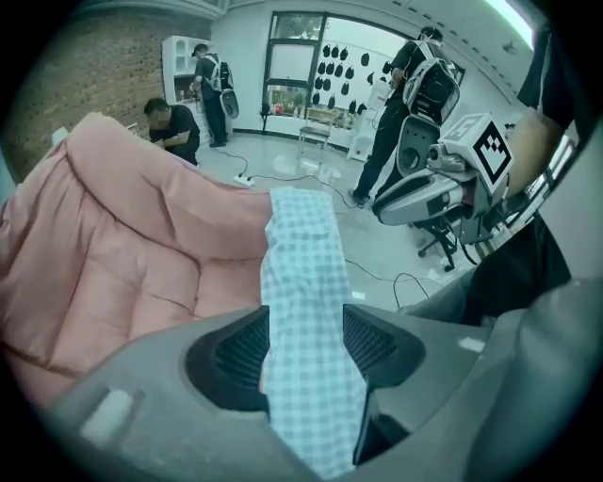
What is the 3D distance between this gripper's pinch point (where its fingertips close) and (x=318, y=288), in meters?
0.12

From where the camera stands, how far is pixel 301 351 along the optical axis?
0.551ft

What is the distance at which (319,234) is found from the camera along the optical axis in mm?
275

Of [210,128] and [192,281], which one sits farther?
[210,128]

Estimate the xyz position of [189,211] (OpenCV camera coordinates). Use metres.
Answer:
(-0.250, -0.055, 0.260)

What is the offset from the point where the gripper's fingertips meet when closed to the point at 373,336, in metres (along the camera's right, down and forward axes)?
(0.028, -0.001, -0.049)

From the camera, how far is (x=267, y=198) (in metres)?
0.31

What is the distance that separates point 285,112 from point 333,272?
3289 millimetres

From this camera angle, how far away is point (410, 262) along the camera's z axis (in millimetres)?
1042

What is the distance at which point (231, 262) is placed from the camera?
0.36 metres

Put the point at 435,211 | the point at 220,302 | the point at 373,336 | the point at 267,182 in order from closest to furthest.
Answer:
the point at 373,336, the point at 435,211, the point at 220,302, the point at 267,182

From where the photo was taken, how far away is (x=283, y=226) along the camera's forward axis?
0.27 meters

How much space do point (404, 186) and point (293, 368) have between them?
306 millimetres

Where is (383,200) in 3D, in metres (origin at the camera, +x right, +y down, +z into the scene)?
(0.112, -0.050, 0.183)

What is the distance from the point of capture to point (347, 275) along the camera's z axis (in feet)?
0.83

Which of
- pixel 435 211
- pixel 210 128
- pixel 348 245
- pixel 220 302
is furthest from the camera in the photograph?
pixel 210 128

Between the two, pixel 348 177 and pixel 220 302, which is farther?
pixel 348 177

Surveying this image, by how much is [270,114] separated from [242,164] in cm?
164.8

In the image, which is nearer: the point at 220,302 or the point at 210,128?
the point at 220,302

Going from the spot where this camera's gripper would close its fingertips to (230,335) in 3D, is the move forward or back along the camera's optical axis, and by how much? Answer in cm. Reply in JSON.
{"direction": "back", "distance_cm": 6.0}

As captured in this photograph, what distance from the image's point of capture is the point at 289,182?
1.44m

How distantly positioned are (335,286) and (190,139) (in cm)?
175.7

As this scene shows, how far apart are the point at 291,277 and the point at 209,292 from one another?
0.27 m

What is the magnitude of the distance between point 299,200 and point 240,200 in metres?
0.13

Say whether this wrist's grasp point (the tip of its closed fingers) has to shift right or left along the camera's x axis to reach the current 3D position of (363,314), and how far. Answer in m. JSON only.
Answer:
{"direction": "right", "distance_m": 0.027}

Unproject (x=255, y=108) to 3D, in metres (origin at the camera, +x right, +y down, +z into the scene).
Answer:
(-0.933, -2.469, 2.109)

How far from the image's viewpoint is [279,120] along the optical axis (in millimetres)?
2260
